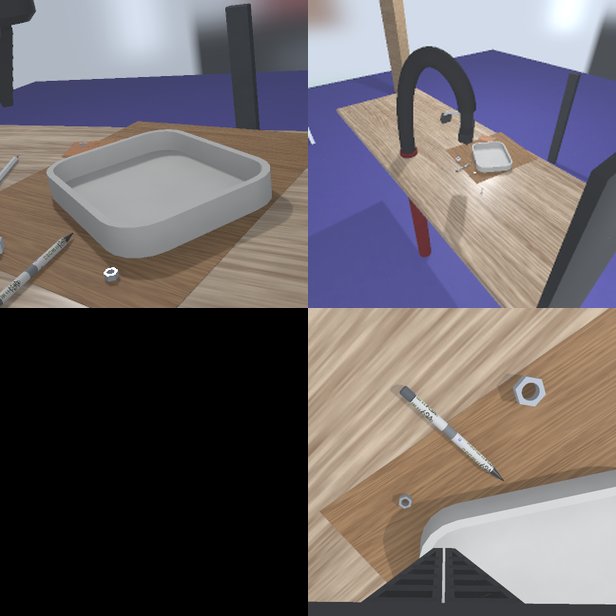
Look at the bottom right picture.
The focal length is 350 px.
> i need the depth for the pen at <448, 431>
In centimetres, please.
25.3
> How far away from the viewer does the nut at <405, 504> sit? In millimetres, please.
275
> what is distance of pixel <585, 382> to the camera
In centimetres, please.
25.5
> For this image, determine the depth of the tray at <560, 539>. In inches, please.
11.6
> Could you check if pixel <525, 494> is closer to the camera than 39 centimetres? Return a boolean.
True
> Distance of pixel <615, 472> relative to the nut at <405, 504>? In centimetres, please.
16.8
